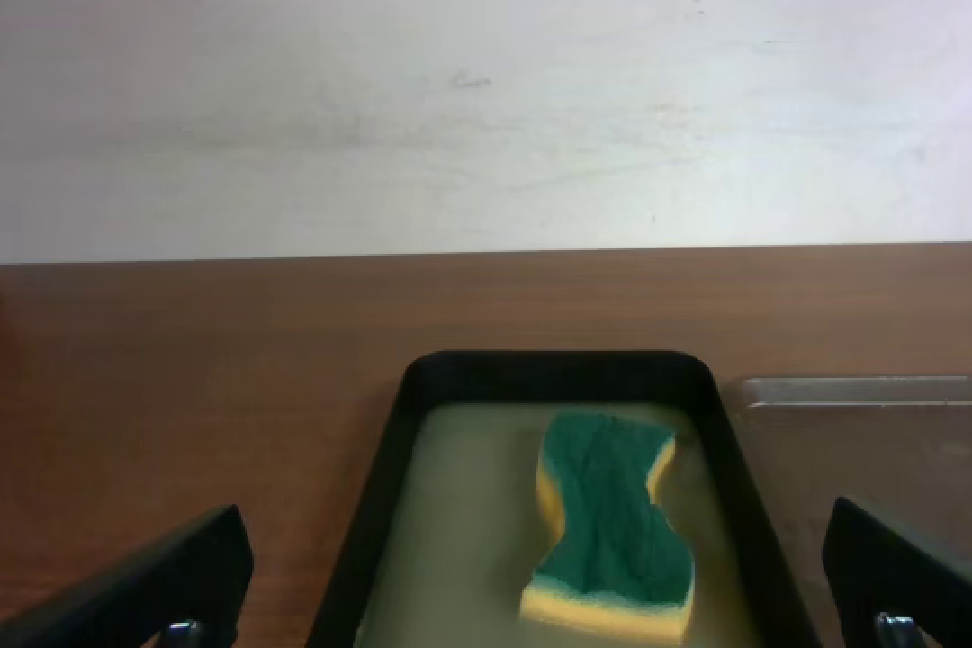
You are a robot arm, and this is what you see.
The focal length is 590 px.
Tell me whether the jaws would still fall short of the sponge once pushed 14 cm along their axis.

no

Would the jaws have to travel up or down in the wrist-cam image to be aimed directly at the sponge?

down

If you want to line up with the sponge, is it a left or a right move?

right

